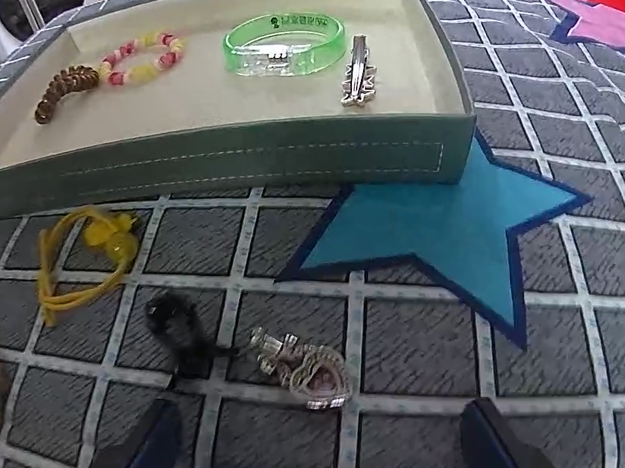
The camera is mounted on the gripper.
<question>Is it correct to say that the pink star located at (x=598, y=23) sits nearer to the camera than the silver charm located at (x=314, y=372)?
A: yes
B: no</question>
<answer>B</answer>
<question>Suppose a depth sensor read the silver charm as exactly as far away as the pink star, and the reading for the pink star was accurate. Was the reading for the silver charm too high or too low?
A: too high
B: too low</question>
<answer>A</answer>
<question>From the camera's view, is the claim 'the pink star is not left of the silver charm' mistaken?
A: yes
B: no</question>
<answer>B</answer>
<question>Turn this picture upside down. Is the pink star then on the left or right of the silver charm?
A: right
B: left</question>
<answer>B</answer>
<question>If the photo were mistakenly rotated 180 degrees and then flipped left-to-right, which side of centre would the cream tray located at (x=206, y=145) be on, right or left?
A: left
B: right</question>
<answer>A</answer>
